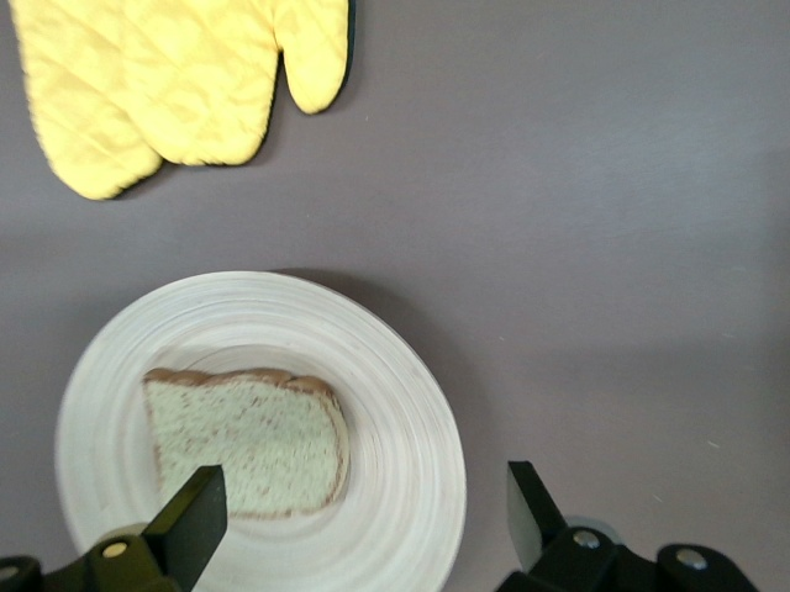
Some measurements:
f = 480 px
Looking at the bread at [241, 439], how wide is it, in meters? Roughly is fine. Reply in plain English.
Width-wise, the bread at [241, 439] comes in at 0.15 m.
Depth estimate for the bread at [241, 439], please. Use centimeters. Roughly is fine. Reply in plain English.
The bread at [241, 439] appears at a camera distance of 34 cm.
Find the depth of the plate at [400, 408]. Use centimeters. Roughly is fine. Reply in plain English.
Relative to the camera, the plate at [400, 408] sits at a depth of 33 cm.
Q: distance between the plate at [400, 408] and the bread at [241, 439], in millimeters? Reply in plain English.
In the real scene, the plate at [400, 408] and the bread at [241, 439] are separated by 119 mm, point to point.
